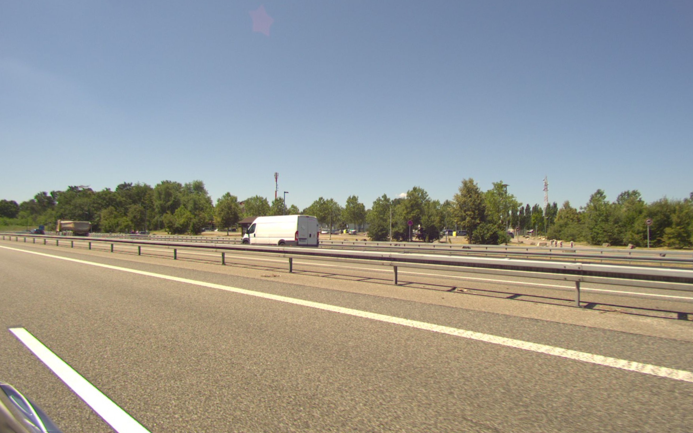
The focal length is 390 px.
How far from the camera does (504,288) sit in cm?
905

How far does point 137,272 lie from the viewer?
1247 centimetres

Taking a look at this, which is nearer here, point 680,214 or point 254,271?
point 254,271

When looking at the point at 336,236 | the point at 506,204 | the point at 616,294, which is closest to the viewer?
the point at 616,294

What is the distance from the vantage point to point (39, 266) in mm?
15198

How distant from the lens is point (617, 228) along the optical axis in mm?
42270

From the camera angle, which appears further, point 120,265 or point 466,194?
point 466,194

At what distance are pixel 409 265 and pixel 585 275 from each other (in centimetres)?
354

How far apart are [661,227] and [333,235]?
1376 inches

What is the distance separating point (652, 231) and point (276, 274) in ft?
138

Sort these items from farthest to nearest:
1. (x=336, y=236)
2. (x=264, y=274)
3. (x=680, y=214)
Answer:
1. (x=680, y=214)
2. (x=336, y=236)
3. (x=264, y=274)

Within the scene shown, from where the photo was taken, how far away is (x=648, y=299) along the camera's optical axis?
25.2ft

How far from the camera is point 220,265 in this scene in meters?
15.1

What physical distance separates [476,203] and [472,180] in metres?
3.05

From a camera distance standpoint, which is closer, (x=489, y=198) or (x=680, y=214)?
(x=680, y=214)

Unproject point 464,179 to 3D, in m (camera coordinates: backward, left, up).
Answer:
(-46.54, -13.93, 4.23)

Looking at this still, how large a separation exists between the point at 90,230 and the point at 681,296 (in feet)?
256

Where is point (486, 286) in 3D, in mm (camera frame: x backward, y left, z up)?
(-9375, -3344, -1621)

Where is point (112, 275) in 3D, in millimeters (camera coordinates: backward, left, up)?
(-12177, 7196, -1747)

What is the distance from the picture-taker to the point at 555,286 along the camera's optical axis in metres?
9.93

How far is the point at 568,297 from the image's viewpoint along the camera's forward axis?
7.94 metres

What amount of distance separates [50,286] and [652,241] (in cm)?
4745

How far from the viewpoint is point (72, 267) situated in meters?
14.4
